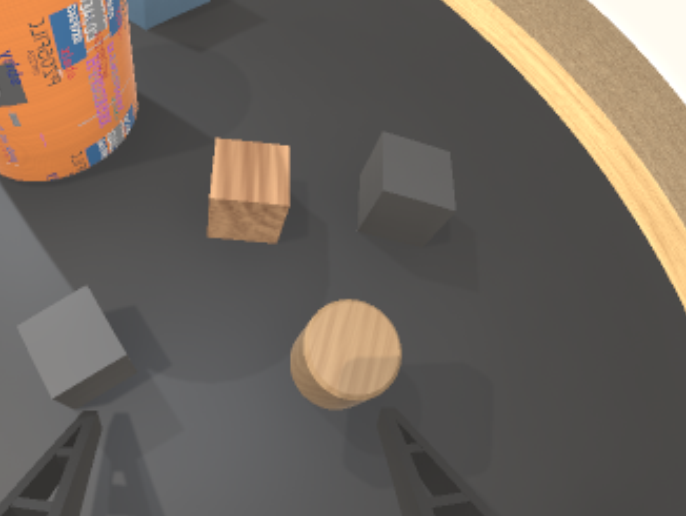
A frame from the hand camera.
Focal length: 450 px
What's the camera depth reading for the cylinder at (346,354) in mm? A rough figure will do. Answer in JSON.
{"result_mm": 130}
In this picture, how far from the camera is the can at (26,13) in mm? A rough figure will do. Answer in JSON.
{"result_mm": 85}
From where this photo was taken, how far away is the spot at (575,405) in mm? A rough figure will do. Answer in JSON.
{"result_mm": 178}
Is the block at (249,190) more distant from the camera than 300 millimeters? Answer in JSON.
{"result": false}
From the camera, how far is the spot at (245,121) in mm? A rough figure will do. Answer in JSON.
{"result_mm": 190}
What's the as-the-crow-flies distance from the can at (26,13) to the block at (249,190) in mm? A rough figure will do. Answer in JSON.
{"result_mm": 88}
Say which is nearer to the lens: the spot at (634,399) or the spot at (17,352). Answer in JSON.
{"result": "spot at (17,352)"}
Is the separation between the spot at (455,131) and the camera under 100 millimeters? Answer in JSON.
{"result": false}
